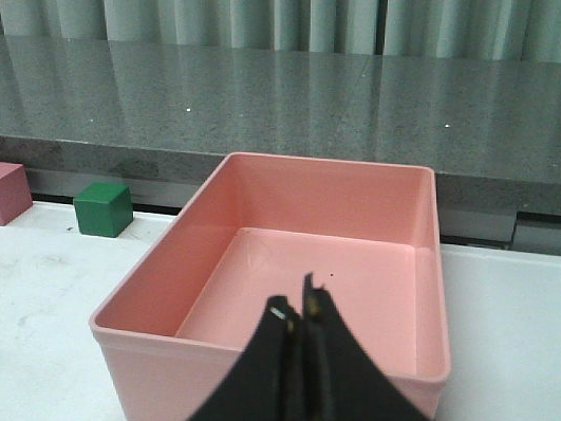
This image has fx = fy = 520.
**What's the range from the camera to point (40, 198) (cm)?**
The depth is 74 cm.

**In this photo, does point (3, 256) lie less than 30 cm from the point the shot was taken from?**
No

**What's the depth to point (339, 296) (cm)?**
I'd say 53 cm.

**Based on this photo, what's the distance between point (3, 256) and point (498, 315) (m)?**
Roughly 0.55 m.

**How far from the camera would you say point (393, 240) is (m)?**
I'd estimate 0.62 m.

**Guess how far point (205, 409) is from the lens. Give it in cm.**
The depth is 7 cm.

